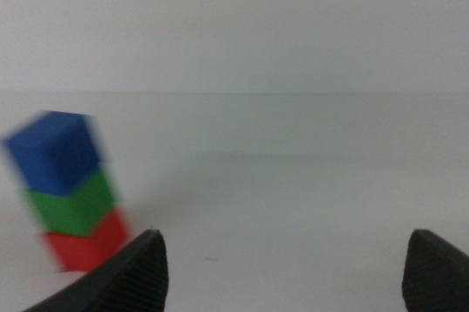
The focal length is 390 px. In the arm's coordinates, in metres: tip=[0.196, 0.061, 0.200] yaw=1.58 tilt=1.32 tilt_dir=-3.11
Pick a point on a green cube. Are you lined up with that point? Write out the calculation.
Green cube: pixel (70, 213)
Where the gripper would land, going straight down: below the image
Offset right in the image ≈ -0.184 m
Offset up in the image ≈ 0.167 m
Image right, in the arm's axes = (cos(yaw), sin(yaw)) = (cos(1.58), sin(1.58)) = (-0.009, 1.000)
Image up, in the arm's axes = (-sin(yaw), cos(yaw)) = (-1.000, -0.009)
Move = offset right * image right + offset up * image up = -0.184 * (-0.009, 1.000) + 0.167 * (-1.000, -0.009) = (-0.165, -0.186) m
Target = tip + move = (0.196, 0.061) + (-0.165, -0.186) = (0.031, -0.125) m
Distance to move = sqrt((-0.165)^2 + (-0.186)^2) = 0.249 m
Lined up (within 0.02 m)? 0.249 >= 0.02, so no
